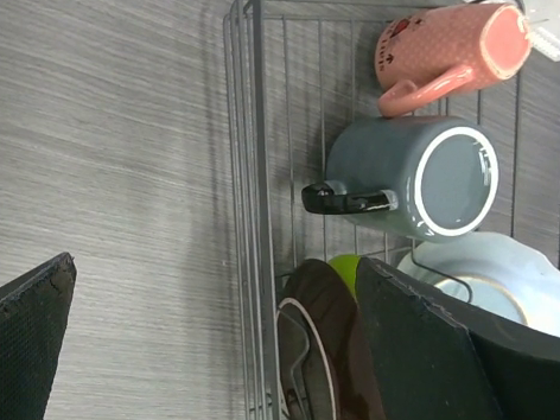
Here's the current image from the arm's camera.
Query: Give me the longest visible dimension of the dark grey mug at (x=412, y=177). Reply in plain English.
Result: Maybe 116 mm.
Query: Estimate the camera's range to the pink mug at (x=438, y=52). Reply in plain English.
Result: About 312 mm from the camera.
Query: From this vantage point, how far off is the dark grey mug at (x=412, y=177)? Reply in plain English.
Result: Roughly 286 mm from the viewpoint.
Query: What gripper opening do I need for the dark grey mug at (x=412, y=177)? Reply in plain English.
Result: Around 78 mm across.
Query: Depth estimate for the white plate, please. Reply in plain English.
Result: It's about 352 mm away.
